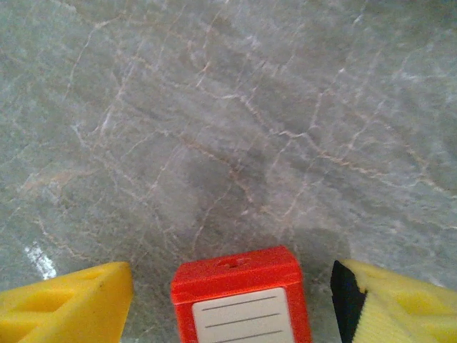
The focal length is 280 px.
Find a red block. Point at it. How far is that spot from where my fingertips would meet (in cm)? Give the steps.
Where the fingertips would meet: pixel (228, 276), depth ≈ 9.4 cm
Red block: pixel (241, 298), depth ≈ 8.0 cm
Ahead = object depth - fingertip depth = 8.0 - 9.4 = -1.4 cm
Right of the fingertips ≈ 0.4 cm
Down from the fingertips ≈ 0.1 cm
Distance = √(ahead² + right² + down²) = √((-1.4)² + 0.4² + 0.1²) = 1.5 cm
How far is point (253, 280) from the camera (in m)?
0.081
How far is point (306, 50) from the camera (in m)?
0.102
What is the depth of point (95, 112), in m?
0.102
